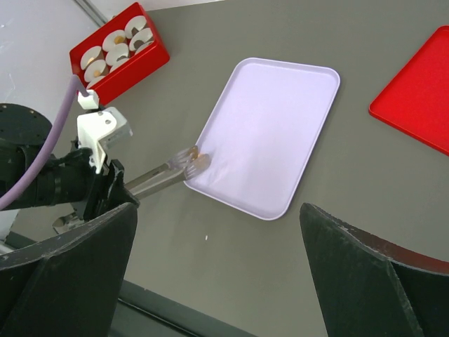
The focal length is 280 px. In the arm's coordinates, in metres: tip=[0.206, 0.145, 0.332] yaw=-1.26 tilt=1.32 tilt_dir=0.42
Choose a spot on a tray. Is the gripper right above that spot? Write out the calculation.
Tray: at (261, 131)
Spot straight below the gripper: (295, 264)
Error right in the image: about -0.039 m
Error up in the image: about 0.242 m
Image right, in the arm's axes = (cos(yaw), sin(yaw)) = (cos(-1.26), sin(-1.26)) = (0.306, -0.952)
Image up, in the arm's axes = (-sin(yaw), cos(yaw)) = (0.952, 0.306)
Move = error right * image right + error up * image up = -0.039 * (0.306, -0.952) + 0.242 * (0.952, 0.306) = (0.218, 0.111) m
Target = tip + move = (0.206, 0.145) + (0.218, 0.111) = (0.424, 0.256) m
Distance to move = sqrt(0.218^2 + 0.111^2) = 0.245 m
Lined up (within 0.02 m)? 0.245 >= 0.02, so no
